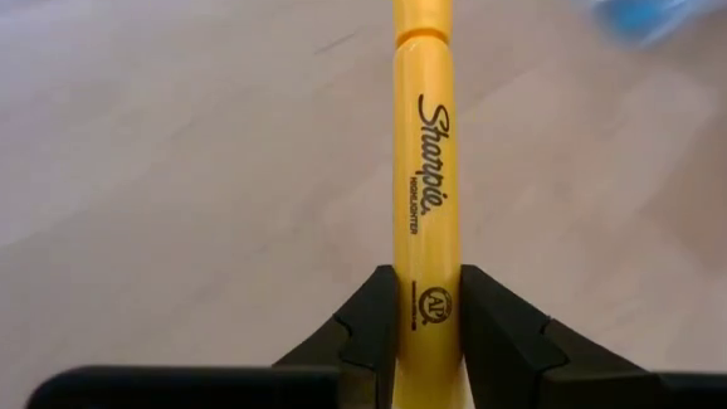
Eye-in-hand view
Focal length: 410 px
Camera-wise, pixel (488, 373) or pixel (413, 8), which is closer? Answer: Pixel (488, 373) is nearer the lens.
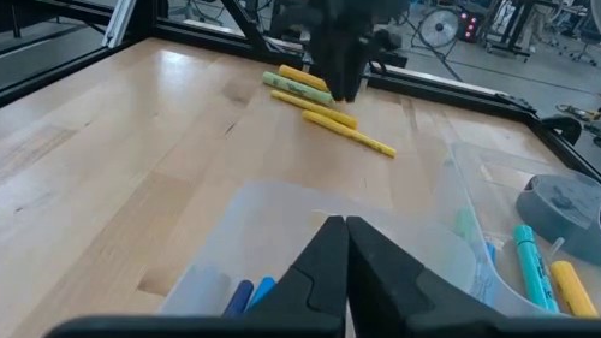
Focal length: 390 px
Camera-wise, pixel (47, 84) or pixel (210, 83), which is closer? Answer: Pixel (47, 84) is nearer the lens.
